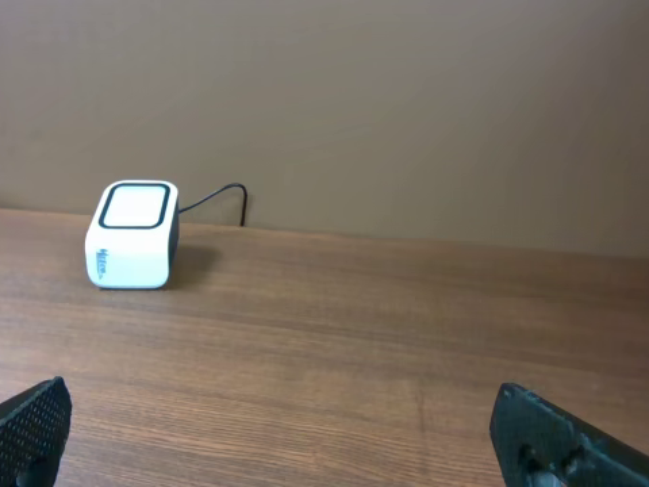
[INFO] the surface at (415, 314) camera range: 469mm.
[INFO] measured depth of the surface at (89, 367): 355mm.
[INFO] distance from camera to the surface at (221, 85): 556mm.
